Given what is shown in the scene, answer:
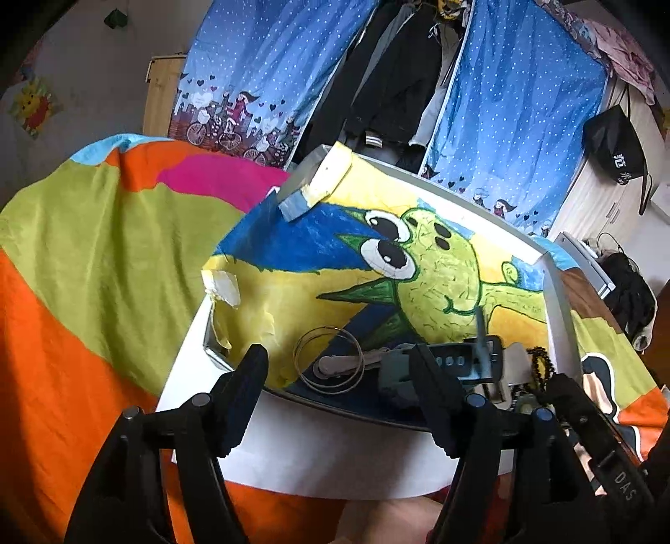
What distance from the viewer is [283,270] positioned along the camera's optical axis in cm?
19.4

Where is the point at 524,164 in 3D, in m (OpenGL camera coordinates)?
(0.704, 0.439, -0.694)

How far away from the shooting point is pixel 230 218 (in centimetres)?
23.7

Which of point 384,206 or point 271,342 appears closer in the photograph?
point 271,342

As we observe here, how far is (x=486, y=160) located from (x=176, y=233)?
96.9 cm

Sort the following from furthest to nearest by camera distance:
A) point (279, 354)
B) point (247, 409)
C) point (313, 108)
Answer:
point (313, 108), point (279, 354), point (247, 409)

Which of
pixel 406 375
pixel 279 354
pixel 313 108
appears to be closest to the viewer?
pixel 406 375

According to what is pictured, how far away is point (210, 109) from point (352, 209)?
905 millimetres

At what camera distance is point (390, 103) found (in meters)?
0.717

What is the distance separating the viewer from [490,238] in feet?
0.944

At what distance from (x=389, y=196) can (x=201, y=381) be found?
10.14 inches

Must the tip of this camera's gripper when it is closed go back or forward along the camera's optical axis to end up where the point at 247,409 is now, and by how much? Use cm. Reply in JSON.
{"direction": "back", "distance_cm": 4.8}

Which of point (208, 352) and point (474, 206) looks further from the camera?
point (474, 206)

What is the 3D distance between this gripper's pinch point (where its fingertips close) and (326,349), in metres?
0.041

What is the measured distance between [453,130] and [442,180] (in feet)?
0.628

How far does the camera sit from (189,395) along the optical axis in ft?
0.426

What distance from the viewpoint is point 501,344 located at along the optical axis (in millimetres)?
106

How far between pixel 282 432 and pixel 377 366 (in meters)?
0.075

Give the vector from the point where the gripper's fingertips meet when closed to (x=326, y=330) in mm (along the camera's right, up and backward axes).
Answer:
(-7, 1, -47)

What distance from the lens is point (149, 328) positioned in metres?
0.157

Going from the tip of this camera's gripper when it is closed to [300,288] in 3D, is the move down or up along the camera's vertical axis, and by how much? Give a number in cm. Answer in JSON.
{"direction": "up", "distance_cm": 3.0}

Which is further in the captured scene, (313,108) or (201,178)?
(313,108)

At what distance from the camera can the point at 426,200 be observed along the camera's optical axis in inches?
11.22

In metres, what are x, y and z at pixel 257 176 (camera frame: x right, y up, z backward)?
(-0.115, 0.153, -0.340)

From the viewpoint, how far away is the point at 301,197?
0.767ft

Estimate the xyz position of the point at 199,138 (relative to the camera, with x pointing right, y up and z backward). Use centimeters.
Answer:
(-54.3, 57.0, -79.6)

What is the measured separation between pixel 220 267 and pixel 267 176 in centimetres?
28.1
